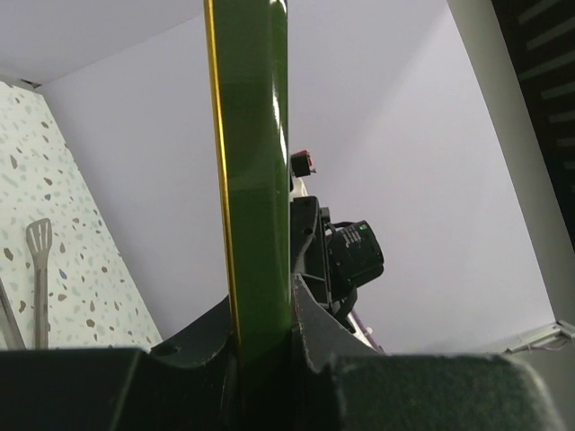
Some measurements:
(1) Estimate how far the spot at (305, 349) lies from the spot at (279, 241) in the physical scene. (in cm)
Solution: 2.3
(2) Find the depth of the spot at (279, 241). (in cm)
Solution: 7.7
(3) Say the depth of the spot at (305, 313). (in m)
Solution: 0.095
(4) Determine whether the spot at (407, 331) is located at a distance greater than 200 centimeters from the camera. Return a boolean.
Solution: False
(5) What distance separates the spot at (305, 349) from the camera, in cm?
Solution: 7.0
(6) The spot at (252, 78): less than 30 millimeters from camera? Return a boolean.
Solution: False
